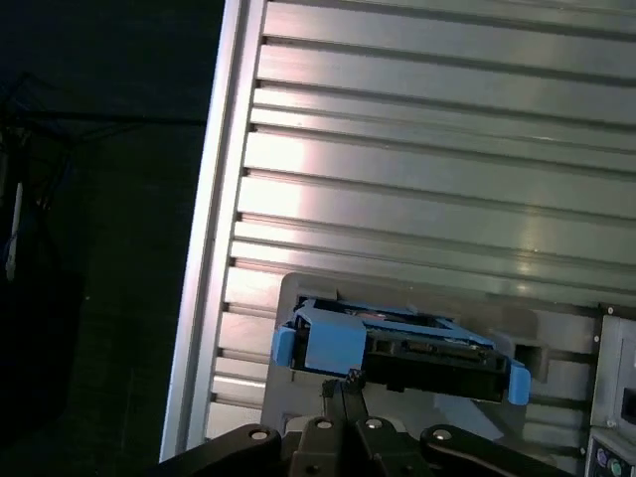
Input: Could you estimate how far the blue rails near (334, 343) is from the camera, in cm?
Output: 18.2 cm.
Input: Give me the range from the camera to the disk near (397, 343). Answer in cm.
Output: 18.5 cm.
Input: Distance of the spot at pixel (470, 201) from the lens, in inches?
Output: 13.3 in.
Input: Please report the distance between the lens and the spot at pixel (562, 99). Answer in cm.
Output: 33.5 cm.
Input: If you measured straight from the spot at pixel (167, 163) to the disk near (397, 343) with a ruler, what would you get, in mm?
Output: 1136 mm.
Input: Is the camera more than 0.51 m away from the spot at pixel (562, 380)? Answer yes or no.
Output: No.
